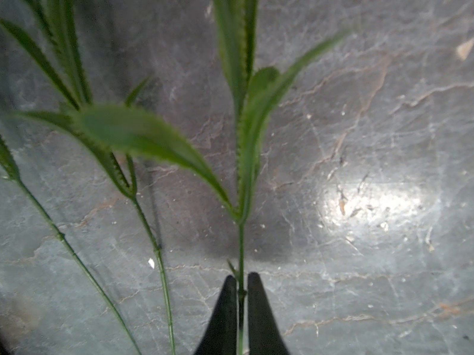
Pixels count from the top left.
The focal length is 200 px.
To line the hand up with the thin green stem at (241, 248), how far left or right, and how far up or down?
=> 0.0cm right / 0.7cm up
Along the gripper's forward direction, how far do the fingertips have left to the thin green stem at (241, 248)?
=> 1.5cm
